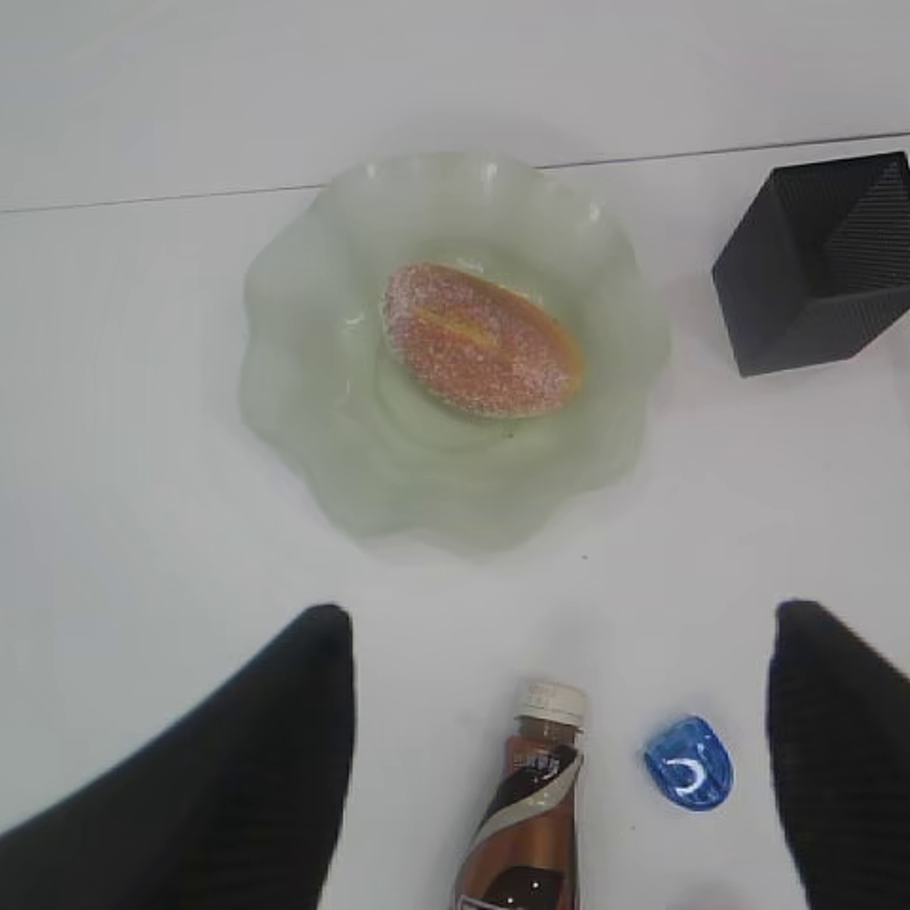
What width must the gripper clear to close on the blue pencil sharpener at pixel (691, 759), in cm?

3.8

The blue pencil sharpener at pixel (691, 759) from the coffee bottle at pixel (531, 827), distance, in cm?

9.0

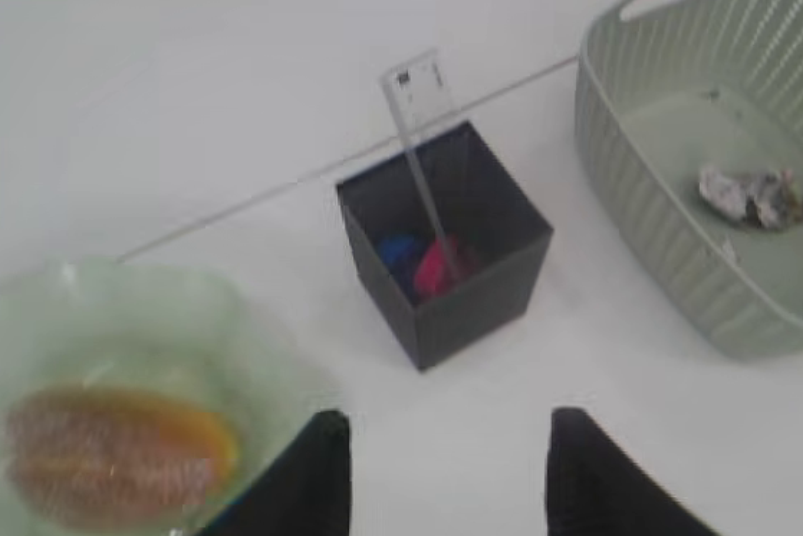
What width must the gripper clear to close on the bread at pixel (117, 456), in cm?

6.4

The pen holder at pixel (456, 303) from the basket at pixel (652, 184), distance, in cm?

11.4

